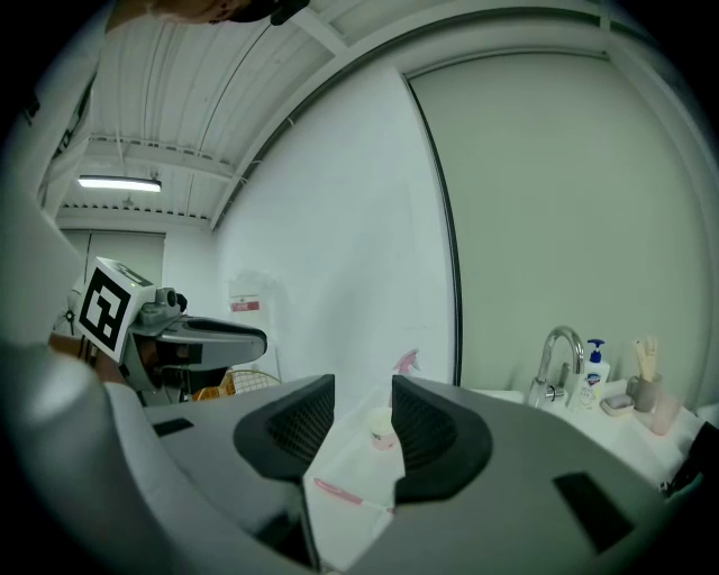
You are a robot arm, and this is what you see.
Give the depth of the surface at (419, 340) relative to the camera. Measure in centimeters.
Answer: 52.6 cm.
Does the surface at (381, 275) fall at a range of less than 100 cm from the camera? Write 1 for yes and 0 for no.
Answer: 1
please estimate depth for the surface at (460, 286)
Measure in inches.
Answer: 22.5 in.
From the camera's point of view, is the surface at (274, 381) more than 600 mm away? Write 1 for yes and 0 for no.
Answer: 1
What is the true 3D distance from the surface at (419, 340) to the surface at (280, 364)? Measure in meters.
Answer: 0.989 m.
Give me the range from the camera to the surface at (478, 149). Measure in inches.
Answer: 20.1 in.
